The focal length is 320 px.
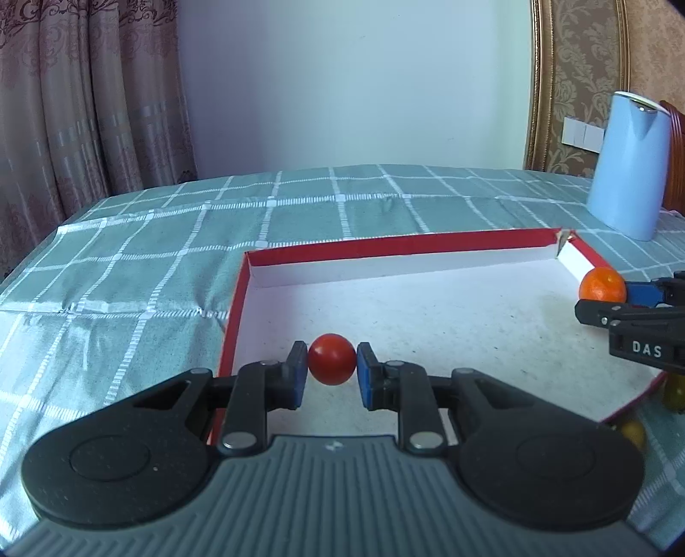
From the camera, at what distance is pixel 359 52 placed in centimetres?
86.5

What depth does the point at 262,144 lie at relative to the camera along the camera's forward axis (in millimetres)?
1099

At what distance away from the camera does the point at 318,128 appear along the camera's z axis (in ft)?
3.405

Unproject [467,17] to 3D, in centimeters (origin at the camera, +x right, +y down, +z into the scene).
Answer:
(43.2, -82.4, 71.9)

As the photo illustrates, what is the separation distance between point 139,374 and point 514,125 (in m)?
1.183

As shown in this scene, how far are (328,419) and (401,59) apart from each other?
1061 mm

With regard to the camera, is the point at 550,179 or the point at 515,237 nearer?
the point at 515,237

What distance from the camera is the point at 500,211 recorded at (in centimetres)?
39.8

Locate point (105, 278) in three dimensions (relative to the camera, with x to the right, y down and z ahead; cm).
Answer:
(-24.9, 0.7, 28.3)

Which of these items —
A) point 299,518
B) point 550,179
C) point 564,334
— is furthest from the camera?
point 550,179

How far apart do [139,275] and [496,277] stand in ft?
1.145

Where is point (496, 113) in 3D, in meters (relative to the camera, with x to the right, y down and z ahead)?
(0.551, -0.536, 0.885)

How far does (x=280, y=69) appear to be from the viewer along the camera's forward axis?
3.061 ft

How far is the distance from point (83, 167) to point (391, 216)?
0.789 m

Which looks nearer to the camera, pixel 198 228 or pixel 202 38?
pixel 198 228

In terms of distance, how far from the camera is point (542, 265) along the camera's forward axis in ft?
0.909

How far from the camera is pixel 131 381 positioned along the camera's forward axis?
0.178 meters

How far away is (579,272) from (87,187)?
100.5 cm

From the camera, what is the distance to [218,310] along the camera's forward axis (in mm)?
243

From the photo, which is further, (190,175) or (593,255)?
(190,175)

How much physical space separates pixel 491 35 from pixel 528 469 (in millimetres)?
1167

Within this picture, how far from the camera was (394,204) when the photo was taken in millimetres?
411

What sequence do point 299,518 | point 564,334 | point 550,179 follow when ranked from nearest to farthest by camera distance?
point 299,518, point 564,334, point 550,179
